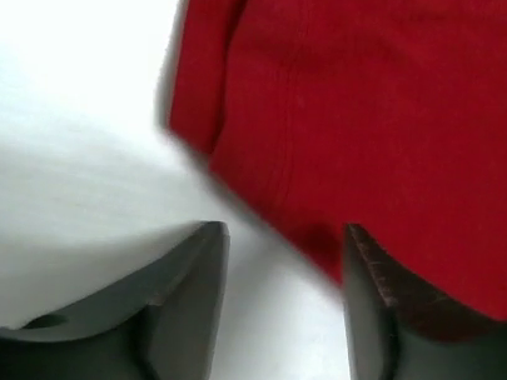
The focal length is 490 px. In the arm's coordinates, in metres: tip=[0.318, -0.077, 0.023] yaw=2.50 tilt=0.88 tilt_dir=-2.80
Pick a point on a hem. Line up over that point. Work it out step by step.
Hem: at (293, 214)
Spot straight below the gripper: (269, 228)
Error right in the image ≈ 0.007 m
Error up in the image ≈ 0.004 m
Image right, in the arm's axes = (cos(yaw), sin(yaw)) = (cos(2.50), sin(2.50)) = (-0.801, 0.598)
Image up, in the arm's axes = (-sin(yaw), cos(yaw)) = (-0.598, -0.801)
Move = error right * image right + error up * image up = 0.007 * (-0.801, 0.598) + 0.004 * (-0.598, -0.801) = (-0.008, 0.001) m
New position = tip + move = (0.318, -0.077) + (-0.008, 0.001) = (0.310, -0.076) m
Length of the move = sqrt((-0.008)^2 + 0.001^2) = 0.008 m
Lined up to begin with (within 0.02 m)? 0.008 < 0.02, so yes
